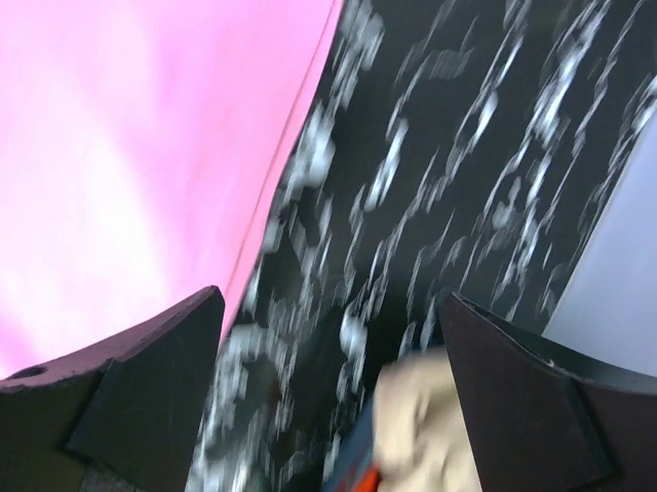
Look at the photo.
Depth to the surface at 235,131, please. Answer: Somewhere near 24.5 cm.
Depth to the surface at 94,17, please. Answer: Somewhere near 21.0 cm.
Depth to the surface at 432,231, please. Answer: Somewhere near 30.2 cm.
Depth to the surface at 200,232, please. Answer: Somewhere near 25.3 cm.
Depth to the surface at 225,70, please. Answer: Somewhere near 23.5 cm.
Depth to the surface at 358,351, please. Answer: Somewhere near 30.9 cm.
